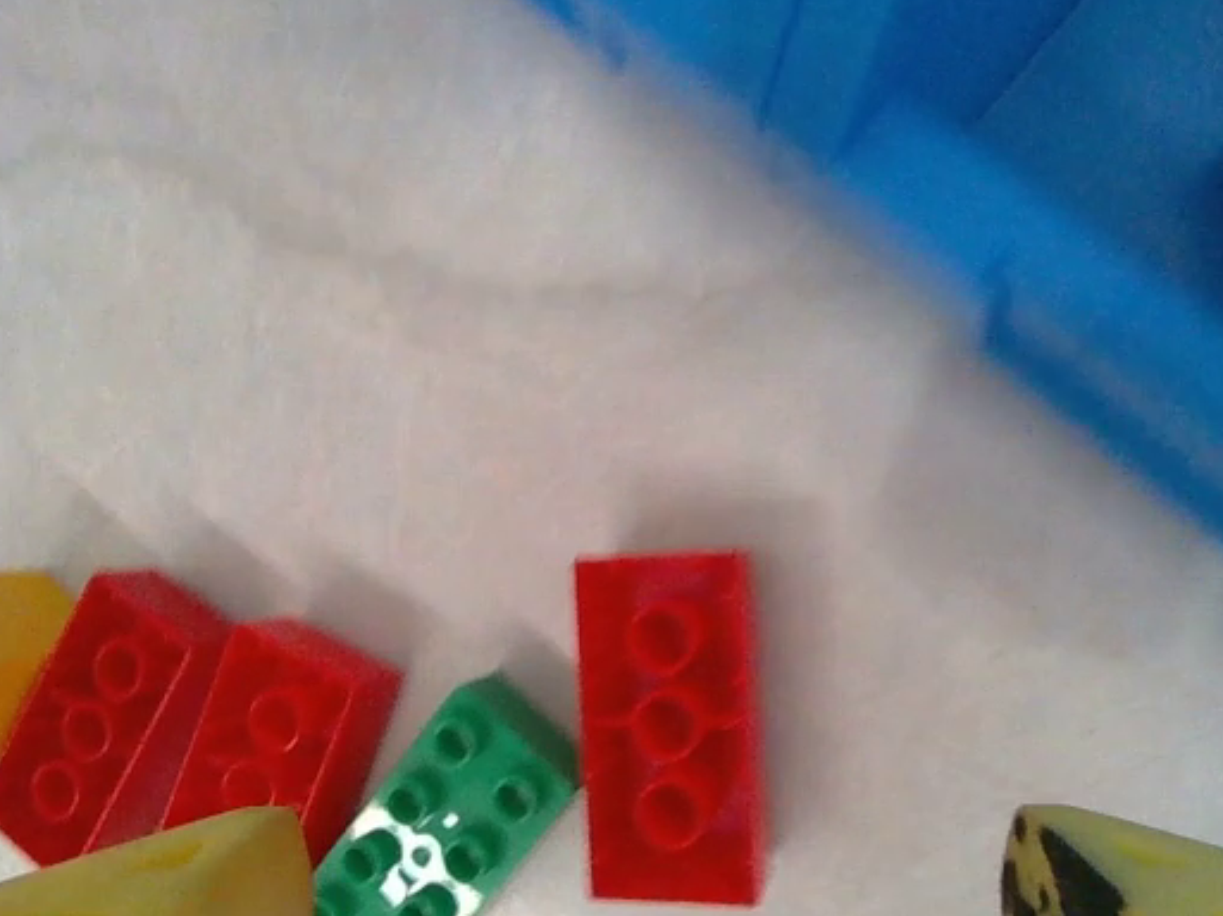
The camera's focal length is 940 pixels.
### Camera distance of the red brick located at [671, 726]?
175 mm

### Please estimate the real-world length of the red brick located at [671, 726], taking its longest visible dimension.
64 mm

### How far should the jaws open to grab the red brick located at [671, 726]?
34 mm

### How far back from the lens is the green brick located at [444, 836]?
186 mm

